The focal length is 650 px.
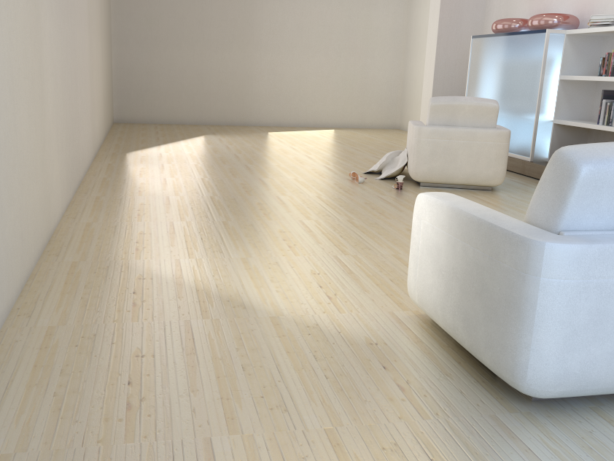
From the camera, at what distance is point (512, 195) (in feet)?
19.7

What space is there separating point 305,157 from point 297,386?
19.6 feet

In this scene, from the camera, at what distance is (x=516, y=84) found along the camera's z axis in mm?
7414

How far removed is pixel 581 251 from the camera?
6.33 ft

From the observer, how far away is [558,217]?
205 cm

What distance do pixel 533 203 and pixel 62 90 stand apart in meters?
3.47

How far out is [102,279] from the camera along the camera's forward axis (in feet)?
10.3

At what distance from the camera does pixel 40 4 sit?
141 inches

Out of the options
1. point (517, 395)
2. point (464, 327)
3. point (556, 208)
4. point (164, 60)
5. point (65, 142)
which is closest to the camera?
point (556, 208)

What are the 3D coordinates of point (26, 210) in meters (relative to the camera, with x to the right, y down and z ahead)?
(-1.35, -0.10, 3.08)

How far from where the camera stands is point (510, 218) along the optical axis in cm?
222

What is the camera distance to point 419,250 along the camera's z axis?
271cm

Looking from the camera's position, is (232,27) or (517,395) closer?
(517,395)

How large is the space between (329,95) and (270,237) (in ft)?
28.1

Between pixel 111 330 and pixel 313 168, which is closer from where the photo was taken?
pixel 111 330

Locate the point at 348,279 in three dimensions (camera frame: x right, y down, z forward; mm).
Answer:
(212, 250, 3339)

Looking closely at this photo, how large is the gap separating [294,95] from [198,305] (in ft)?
31.6

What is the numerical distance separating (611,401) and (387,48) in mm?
10856

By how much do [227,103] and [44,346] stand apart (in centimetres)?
984

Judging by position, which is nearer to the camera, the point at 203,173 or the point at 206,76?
the point at 203,173

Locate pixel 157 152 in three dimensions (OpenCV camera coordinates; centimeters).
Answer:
(-183, -96, 784)

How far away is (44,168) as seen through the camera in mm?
3624

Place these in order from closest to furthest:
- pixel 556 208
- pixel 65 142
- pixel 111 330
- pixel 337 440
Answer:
pixel 337 440 < pixel 556 208 < pixel 111 330 < pixel 65 142
